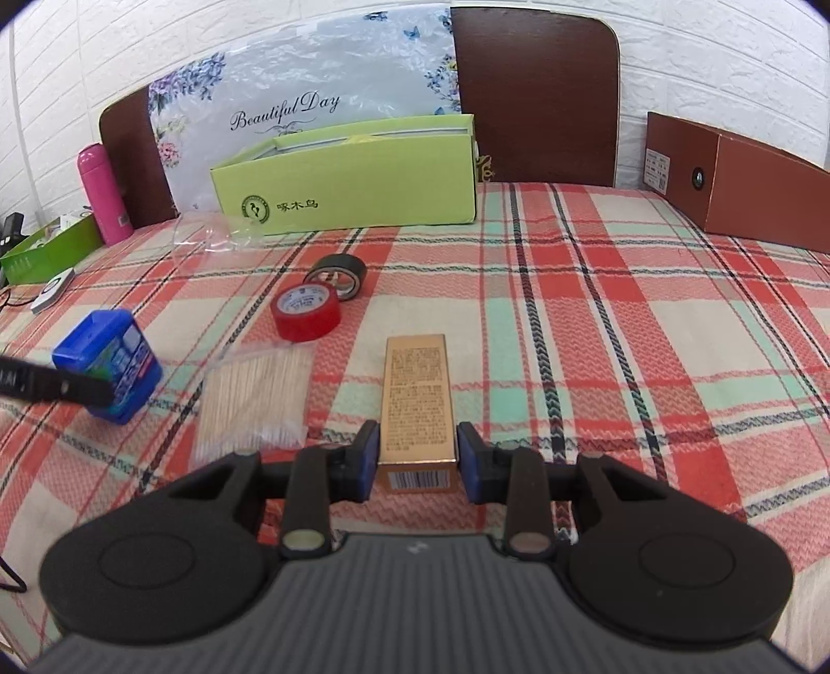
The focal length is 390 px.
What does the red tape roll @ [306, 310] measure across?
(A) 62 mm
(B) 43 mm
B
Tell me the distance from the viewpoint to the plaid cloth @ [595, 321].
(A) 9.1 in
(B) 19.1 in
A
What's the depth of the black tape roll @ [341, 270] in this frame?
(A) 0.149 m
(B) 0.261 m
B
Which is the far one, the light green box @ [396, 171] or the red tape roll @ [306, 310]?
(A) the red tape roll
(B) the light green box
B
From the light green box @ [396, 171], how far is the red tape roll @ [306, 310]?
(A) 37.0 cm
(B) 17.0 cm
B
